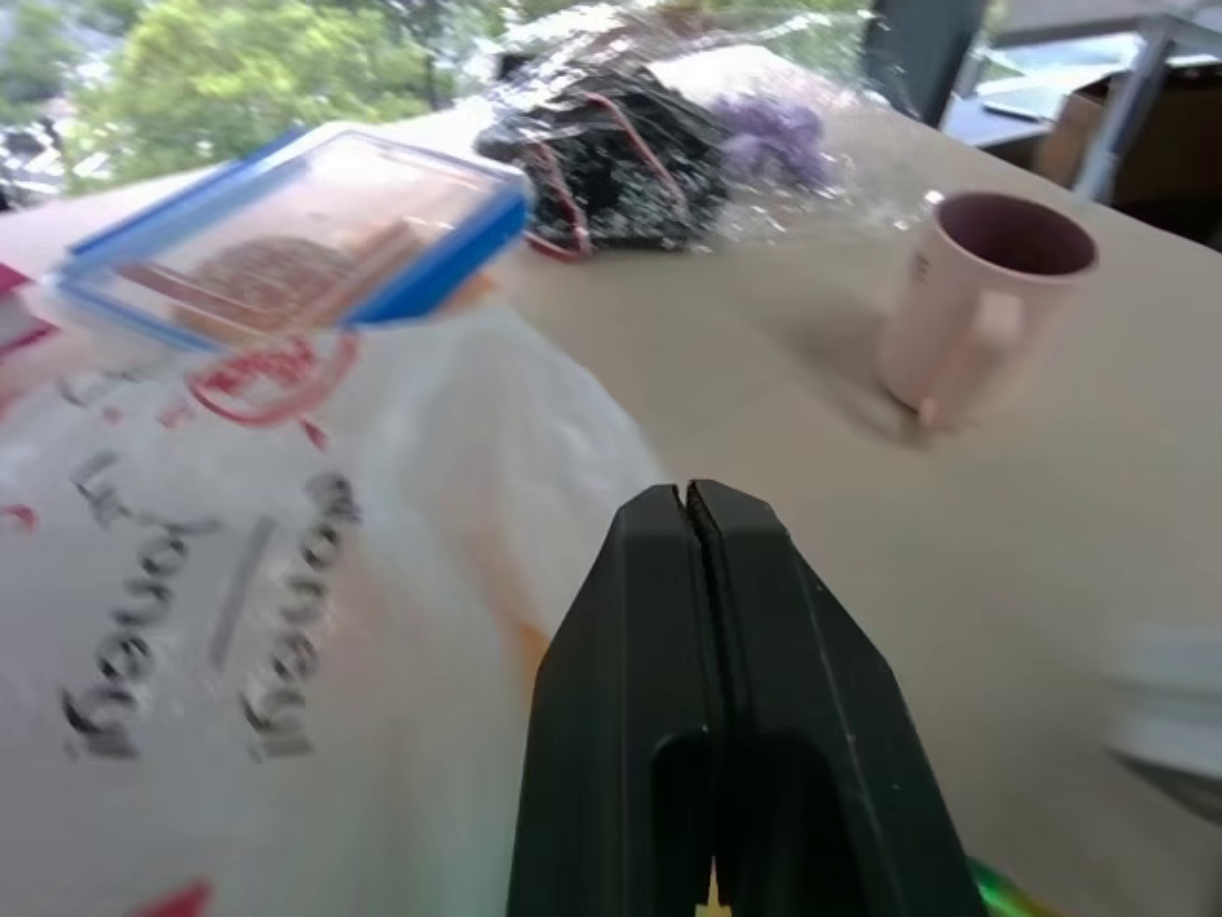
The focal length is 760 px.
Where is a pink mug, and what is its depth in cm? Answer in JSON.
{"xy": [1007, 285], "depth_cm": 31.4}
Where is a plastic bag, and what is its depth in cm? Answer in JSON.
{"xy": [799, 128], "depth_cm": 48.0}
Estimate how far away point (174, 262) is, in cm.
30.8
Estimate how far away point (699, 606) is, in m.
0.068
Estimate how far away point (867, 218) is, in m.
0.484
